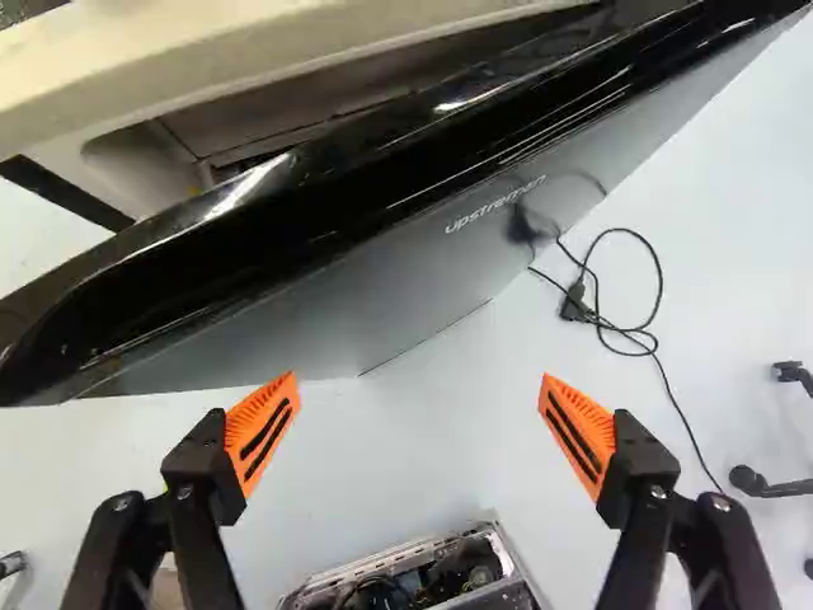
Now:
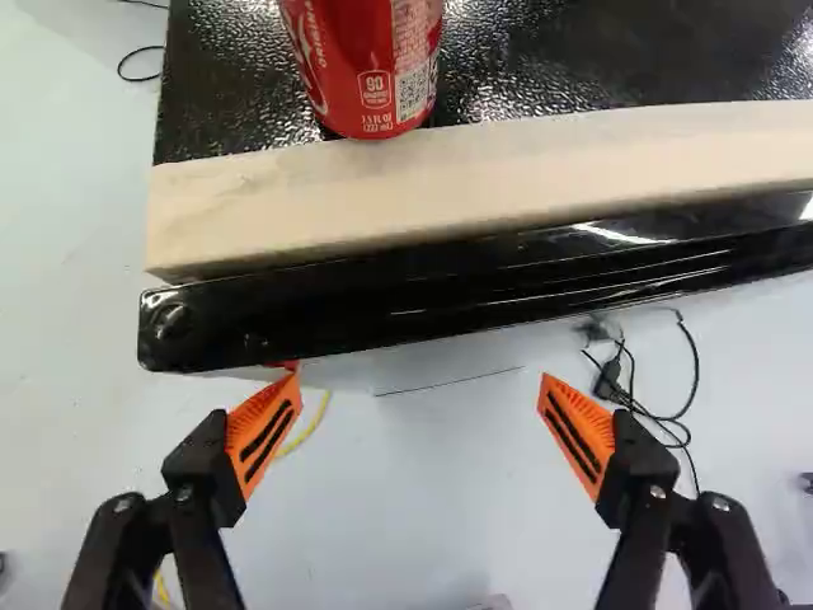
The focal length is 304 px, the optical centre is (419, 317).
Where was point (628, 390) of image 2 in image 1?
[594, 308]
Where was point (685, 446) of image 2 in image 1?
[653, 353]
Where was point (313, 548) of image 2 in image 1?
[311, 496]
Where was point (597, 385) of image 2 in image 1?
[563, 308]
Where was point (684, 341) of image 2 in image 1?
[645, 253]
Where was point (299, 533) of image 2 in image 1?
[295, 484]
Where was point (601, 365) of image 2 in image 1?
[565, 288]
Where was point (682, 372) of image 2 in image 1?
[646, 285]
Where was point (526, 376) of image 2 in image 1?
[493, 310]
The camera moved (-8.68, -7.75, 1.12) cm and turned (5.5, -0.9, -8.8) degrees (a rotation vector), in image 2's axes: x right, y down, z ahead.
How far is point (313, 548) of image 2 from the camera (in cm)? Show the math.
Match in image 1: (311, 496)
Lens distortion: small
With the camera's turn undone = (311, 496) rotated by (-5.5, 0.9, 8.8) degrees = (280, 516)
Parallax in x = 280 - 313 = -33 px
Pixels from centre = 280 - 419 = -139 px
Depth = (focal length * move right - pixels from centre * move ahead) / parallax = (304 * (-8.68) - (-139) * 1.12) / (-33) = (-2638.72 - (-155.68)) / (-33) = -2483.04 / (-33) = 75.2 cm
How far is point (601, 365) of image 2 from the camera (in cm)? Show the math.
Match in image 1: (565, 288)
Lens distortion: small
With the camera's turn undone = (565, 288) rotated by (-5.5, 0.9, 8.8) degrees = (571, 340)
Parallax in x = 571 - 601 = -30 px
Pixels from centre = 571 - 419 = 152 px
Depth = (focal length * move right - pixels from centre * move ahead) / parallax = (304 * (-8.68) - 152 * 1.12) / (-30) = (-2638.72 - 170.24) / (-30) = -2808.96 / (-30) = 93.6 cm
